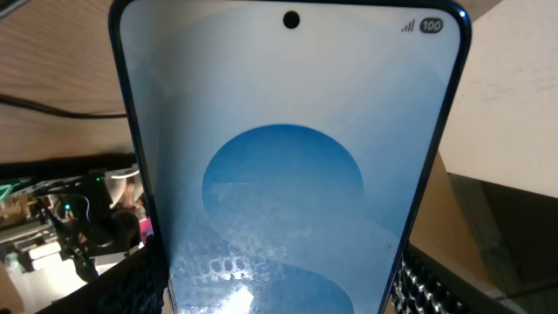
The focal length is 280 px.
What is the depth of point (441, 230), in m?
0.92
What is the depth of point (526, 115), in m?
0.52
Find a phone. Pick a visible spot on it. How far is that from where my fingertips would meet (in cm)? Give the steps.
Where the fingertips would meet: at (278, 257), depth ≈ 9.5 cm
Phone: at (289, 94), depth ≈ 6.7 cm
Forward = object depth − fingertip depth = 6.7 − 9.5 = -2.8 cm
Right of the fingertips ≈ 0.3 cm
Down from the fingertips ≈ -4.8 cm
Total distance = √(forward² + right² + down²) = √((-2.8)² + 0.3² + (-4.8)²) = 5.6 cm
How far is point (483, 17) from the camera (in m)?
0.53
